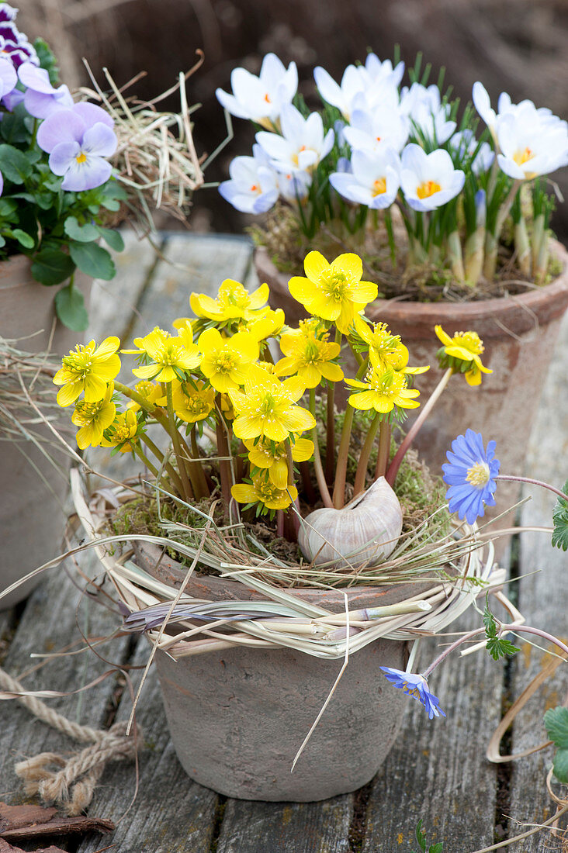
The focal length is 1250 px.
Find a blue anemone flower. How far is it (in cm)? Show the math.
Location: (471, 476)
Endpoints: (469, 523), (472, 429)
Size in pixels = √((472 - 469)² + (523 - 429)²) = 94 px
Physical size ≈ 3.5 cm
Depth = focal length × physical size / size in pixels = 1250 × 3.5 / 94 = 46.5 cm
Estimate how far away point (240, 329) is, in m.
0.472
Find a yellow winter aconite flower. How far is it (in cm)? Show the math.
Location: (333, 288)
Endpoints: (295, 275), (372, 301)
Size in pixels = √((372 - 295)² + (301 - 275)²) = 81 px
Physical size ≈ 3.0 cm
Depth = focal length × physical size / size in pixels = 1250 × 3.0 / 81 = 46.3 cm
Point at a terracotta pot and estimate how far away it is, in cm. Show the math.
Location: (280, 705)
Endpoints: (160, 674), (396, 735)
Size in pixels = √((396 - 160)² + (735 - 674)²) = 244 px
Physical size ≈ 9.8 cm
Depth = focal length × physical size / size in pixels = 1250 × 9.8 / 244 = 50.2 cm
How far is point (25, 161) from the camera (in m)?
0.575
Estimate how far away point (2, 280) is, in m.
0.579
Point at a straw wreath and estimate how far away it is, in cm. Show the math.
Location: (273, 582)
Endpoints: (106, 572), (495, 586)
Size in pixels = √((495 - 106)² + (586 - 572)²) = 389 px
Physical size ≈ 14.9 cm
Depth = focal length × physical size / size in pixels = 1250 × 14.9 / 389 = 47.9 cm
